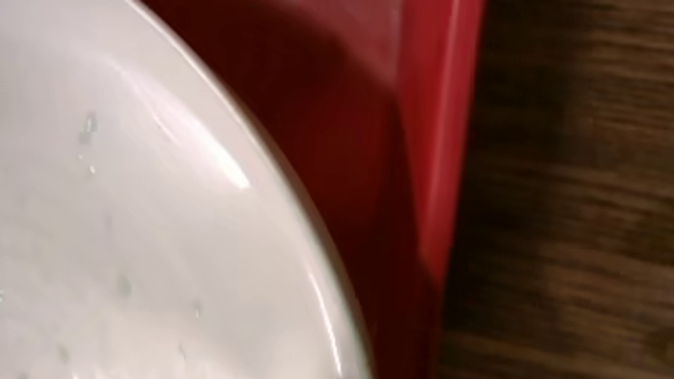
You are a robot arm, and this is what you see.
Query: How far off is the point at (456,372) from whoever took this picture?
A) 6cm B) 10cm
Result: B
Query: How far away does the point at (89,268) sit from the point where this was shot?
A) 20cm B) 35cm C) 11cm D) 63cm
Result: C
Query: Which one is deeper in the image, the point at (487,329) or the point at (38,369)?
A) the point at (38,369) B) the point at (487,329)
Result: A
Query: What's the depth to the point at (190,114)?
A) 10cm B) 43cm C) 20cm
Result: A
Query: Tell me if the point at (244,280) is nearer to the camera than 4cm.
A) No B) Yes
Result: A
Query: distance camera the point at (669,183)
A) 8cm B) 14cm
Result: A
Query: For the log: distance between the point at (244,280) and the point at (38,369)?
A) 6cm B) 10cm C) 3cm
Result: A
